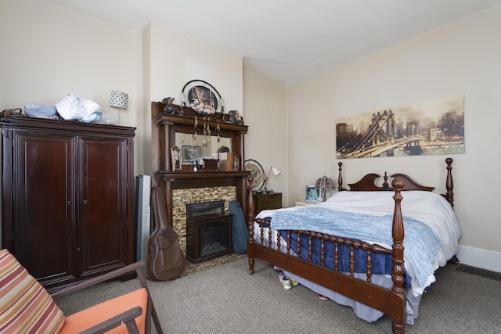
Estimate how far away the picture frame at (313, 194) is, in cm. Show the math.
Edges: (311, 185), (311, 201)
True size ≈ 29.9 cm
Size in pixels = 201 - 185 = 16 px
Focal length ≈ 240 px
Depth = focal length × true size / size in pixels = 240 × 29.9 / 16 = 448.5 cm
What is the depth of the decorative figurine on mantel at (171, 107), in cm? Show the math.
Edges: (167, 97), (181, 115)
True size ≈ 29.7 cm
Size in pixels = √((181 - 167)² + (115 - 97)²) = 23 px
Depth = focal length × true size / size in pixels = 240 × 29.7 / 23 = 309.9 cm
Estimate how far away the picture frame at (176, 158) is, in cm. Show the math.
Edges: (174, 146), (176, 170)
True size ≈ 33.4 cm
Size in pixels = √((176 - 174)² + (170 - 146)²) = 24 px
Depth = focal length × true size / size in pixels = 240 × 33.4 / 24 = 334.0 cm
